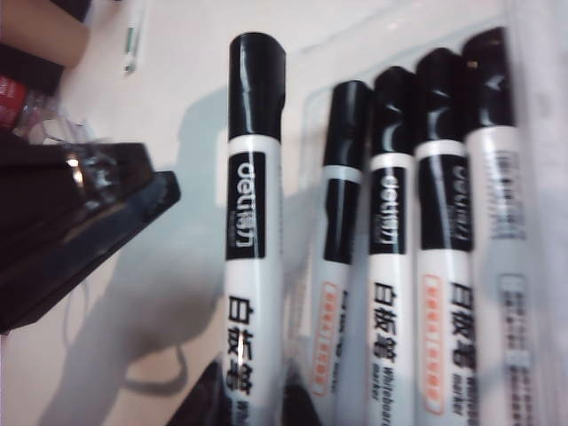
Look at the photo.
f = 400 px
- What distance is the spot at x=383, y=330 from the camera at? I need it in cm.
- Depth: 11.8 cm.
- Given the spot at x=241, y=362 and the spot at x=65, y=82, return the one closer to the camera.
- I'd say the spot at x=241, y=362.
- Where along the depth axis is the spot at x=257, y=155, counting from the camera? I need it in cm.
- Maybe 10.5 cm.
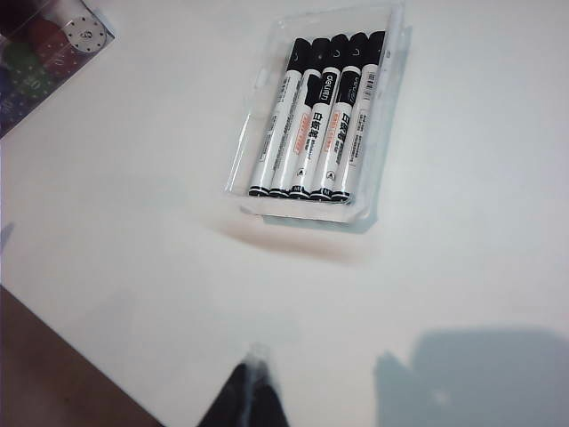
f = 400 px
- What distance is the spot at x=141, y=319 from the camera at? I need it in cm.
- Depth: 29.9 cm.
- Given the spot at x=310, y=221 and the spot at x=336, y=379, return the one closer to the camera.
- I'd say the spot at x=336, y=379.
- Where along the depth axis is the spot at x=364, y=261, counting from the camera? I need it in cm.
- Maybe 25.7 cm.
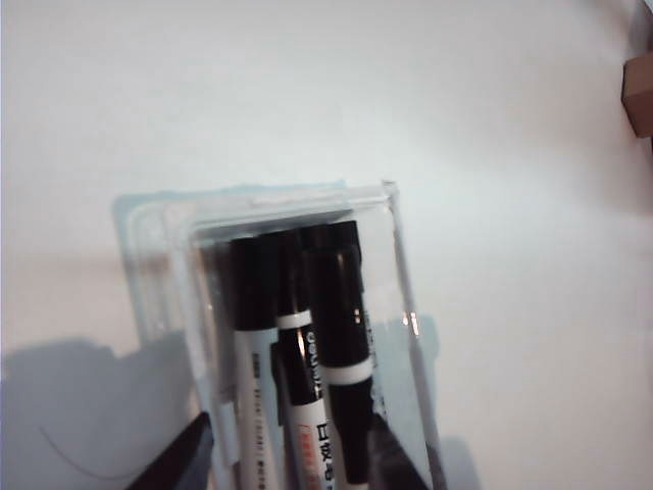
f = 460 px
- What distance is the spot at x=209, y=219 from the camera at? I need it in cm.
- Depth: 16.7 cm.
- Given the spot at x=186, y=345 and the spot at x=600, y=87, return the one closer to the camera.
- I'd say the spot at x=186, y=345.
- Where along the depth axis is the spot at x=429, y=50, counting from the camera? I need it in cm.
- Maybe 27.3 cm.
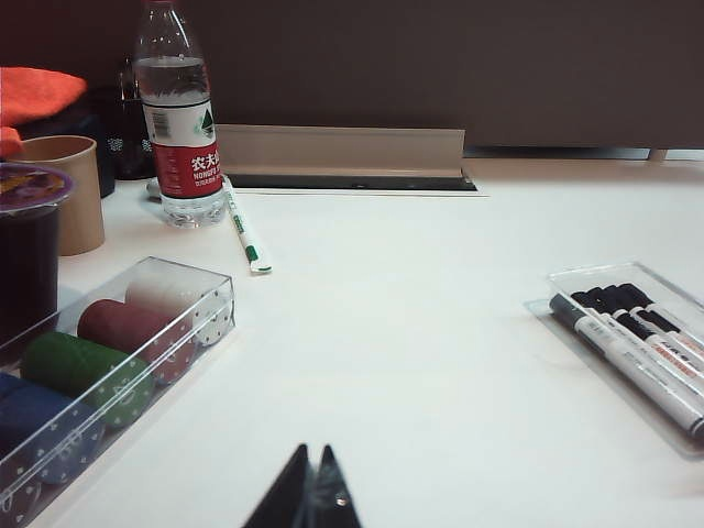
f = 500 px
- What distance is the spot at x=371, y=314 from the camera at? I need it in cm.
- Depth: 39.6 cm.
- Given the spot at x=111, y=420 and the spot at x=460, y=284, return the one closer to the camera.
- I'd say the spot at x=111, y=420.
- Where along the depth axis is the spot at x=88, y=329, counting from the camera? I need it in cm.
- Maybe 32.2 cm.
